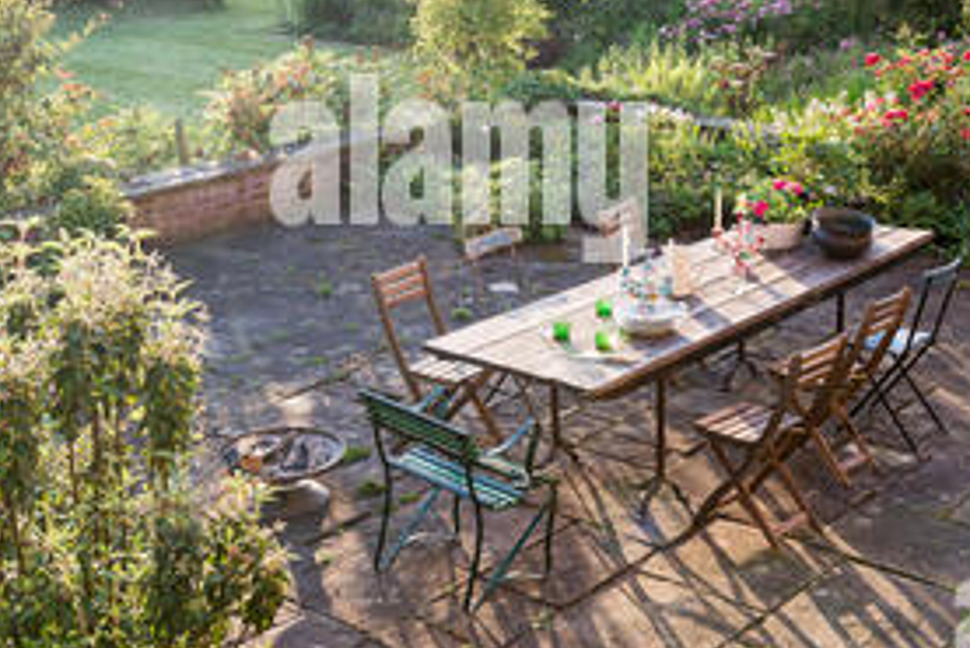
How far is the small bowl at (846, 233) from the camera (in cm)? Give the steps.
Edge pixels: (809, 232), (874, 232)
Actual size ≈ 31.6 cm
Apparent size = 874 - 809 = 65 px
Focal length ≈ 1320 px
Distance = focal length · actual size / apparent size = 1320 · 31.6 / 65 = 641.7 cm
